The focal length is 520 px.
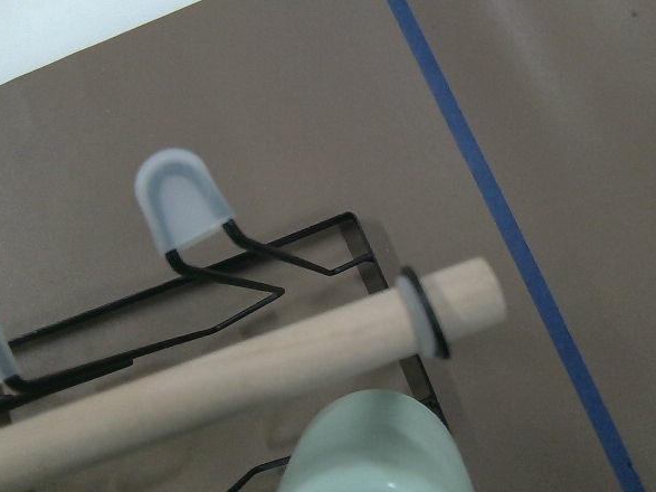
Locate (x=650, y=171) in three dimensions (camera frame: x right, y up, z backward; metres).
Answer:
(0.175, 0.040, -0.279)

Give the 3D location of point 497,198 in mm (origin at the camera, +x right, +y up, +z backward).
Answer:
(93, 26, -284)

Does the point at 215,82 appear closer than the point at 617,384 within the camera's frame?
No

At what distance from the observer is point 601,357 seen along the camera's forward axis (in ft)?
0.87

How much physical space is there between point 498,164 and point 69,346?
259mm

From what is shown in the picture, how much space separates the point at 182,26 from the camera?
1.054 ft

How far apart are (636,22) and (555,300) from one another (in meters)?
0.17

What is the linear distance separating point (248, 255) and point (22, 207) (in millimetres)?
141

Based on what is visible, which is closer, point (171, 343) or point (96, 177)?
point (171, 343)

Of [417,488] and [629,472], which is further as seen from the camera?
[629,472]

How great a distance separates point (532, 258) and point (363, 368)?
0.20 m

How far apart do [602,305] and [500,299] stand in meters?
0.20

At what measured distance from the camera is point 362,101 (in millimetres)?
302

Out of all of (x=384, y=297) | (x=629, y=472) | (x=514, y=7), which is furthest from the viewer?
(x=514, y=7)

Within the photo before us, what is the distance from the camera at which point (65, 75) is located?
1.059ft

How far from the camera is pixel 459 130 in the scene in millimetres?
293

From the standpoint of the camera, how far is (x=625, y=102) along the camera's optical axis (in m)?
0.29

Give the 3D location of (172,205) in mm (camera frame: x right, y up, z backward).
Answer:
(-39, 10, -130)

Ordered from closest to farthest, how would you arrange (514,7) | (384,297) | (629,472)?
(384,297), (629,472), (514,7)

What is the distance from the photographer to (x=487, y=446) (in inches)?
10.29

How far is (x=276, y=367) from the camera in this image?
0.10m

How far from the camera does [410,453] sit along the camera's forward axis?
0.14 meters

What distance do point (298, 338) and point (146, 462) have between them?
21.8 centimetres
